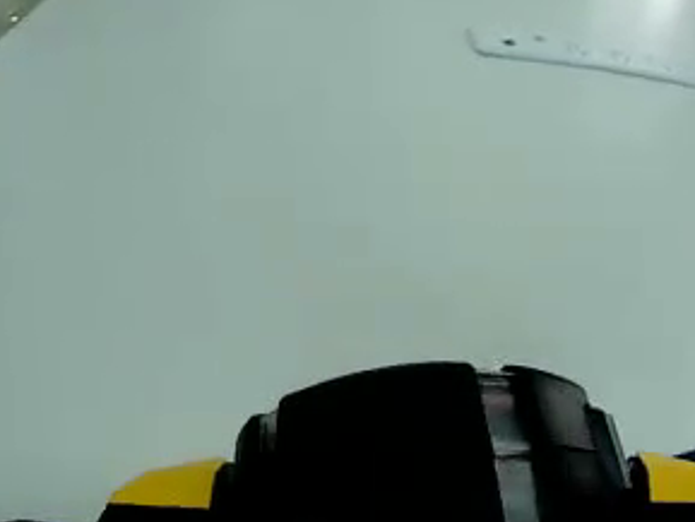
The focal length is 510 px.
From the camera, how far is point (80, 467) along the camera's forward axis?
0.492ft

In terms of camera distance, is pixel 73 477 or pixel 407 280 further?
pixel 407 280

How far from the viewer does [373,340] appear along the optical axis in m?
0.189

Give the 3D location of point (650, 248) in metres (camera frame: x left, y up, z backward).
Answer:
(-0.150, 0.005, -0.221)

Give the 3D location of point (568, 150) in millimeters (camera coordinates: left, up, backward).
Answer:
(-129, 65, -273)

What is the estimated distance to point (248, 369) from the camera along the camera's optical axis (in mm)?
180

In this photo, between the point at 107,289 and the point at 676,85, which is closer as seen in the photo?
the point at 107,289

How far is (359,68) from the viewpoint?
32.7cm

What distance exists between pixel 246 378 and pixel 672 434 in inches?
6.31

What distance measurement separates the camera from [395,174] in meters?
0.253

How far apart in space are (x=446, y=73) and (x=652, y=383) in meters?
0.245

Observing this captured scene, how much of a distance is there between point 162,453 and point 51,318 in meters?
0.081

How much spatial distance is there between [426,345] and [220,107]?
0.194 meters

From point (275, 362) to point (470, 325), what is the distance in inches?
2.97

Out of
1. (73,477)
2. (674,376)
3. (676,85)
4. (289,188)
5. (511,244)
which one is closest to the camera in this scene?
(73,477)

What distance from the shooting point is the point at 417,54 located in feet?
1.136

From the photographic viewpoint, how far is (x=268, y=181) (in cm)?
24.8

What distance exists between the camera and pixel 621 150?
0.908 feet

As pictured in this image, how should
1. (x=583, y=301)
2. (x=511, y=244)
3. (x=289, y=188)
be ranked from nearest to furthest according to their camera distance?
(x=583, y=301) → (x=511, y=244) → (x=289, y=188)

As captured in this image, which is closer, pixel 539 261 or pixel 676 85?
pixel 539 261

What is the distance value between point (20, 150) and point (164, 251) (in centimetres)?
15.0

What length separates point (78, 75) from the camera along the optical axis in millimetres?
327

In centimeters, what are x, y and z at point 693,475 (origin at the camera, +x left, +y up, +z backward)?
(-6.8, -4.6, -8.0)
